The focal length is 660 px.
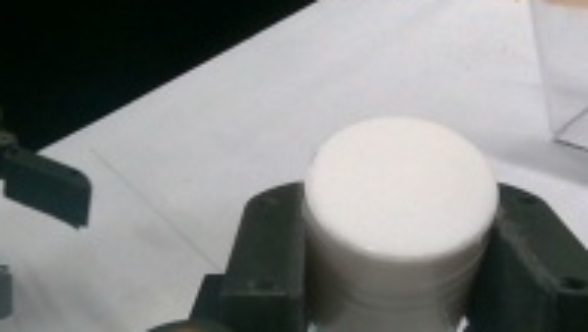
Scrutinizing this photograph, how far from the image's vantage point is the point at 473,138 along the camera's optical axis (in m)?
0.346

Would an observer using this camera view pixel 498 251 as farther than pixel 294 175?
No

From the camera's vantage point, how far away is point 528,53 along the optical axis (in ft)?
1.334

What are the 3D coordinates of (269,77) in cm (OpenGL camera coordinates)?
(-1.8, 6.7, -51.1)

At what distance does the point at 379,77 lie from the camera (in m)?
0.449

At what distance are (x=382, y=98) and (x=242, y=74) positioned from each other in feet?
0.508

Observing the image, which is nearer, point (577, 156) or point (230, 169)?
point (577, 156)

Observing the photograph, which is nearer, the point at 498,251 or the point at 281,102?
the point at 498,251

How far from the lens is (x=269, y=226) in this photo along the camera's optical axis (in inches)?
3.50

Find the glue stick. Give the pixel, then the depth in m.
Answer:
(391, 293), 0.086 m

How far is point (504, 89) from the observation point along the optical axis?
1.241 ft

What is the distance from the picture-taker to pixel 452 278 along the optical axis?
0.284ft

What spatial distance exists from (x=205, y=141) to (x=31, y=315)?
0.161 m

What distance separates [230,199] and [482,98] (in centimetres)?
15.6

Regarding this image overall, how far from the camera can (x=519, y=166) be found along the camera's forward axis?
1.023 feet

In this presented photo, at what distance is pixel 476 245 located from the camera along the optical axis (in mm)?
85

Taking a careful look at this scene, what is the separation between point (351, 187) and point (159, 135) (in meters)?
0.411

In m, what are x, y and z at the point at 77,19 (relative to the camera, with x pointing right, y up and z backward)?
(-0.303, 0.205, -0.963)
